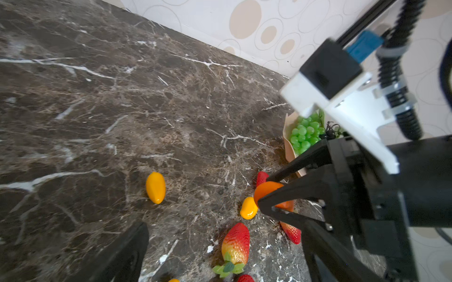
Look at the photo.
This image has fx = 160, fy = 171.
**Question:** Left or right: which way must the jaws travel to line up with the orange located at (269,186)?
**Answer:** right

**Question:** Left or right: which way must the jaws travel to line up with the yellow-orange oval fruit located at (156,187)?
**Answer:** left

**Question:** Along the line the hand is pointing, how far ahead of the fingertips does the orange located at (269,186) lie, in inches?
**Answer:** 2.9

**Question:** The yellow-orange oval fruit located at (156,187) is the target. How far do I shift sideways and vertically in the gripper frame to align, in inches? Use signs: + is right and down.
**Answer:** [-3.4, 2.1]

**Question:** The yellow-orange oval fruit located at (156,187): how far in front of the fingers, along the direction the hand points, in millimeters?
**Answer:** 96

